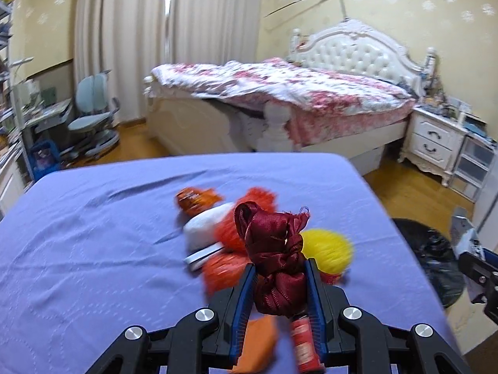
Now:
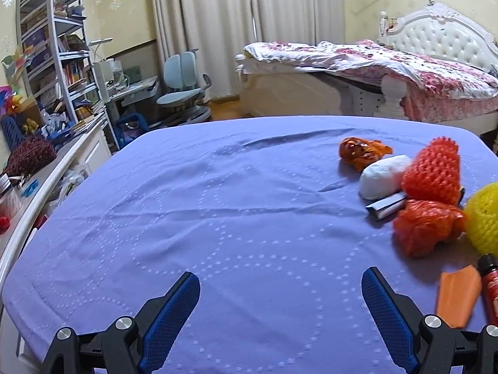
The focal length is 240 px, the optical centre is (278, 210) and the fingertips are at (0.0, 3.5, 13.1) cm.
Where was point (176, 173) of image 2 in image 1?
[58, 226]
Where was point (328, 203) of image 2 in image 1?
[158, 255]
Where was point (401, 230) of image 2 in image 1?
[206, 282]
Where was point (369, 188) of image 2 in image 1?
[189, 240]
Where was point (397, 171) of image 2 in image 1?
[216, 222]
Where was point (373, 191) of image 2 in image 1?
[193, 243]
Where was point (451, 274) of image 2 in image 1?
[254, 322]
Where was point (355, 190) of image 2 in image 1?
[183, 241]
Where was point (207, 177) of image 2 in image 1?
[78, 231]
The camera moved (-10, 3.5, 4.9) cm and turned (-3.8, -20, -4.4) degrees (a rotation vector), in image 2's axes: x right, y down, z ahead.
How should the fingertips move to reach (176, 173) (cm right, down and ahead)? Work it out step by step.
In image 1: (58, 226)
Lens distortion: too large to triangulate
Depth by eye ≈ 31.9 cm
Right of the camera ≈ -14.7 cm
Down from the camera ≈ -5.3 cm
Offset = (right, down, depth) - fingertips = (-14.7, -5.3, 31.9) - (0.0, 3.5, 13.1) = (-14.7, -8.8, 18.8) cm
Between the fingers? no
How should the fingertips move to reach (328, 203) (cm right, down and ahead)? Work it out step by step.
In image 1: (158, 255)
Lens distortion: too large to triangulate
Depth by eye ≈ 24.2 cm
Right of the camera ≈ 5.2 cm
Down from the camera ≈ -0.7 cm
Offset = (right, down, depth) - fingertips = (5.2, -0.7, 24.2) - (0.0, 3.5, 13.1) = (5.2, -4.2, 11.1) cm
Between the fingers? no
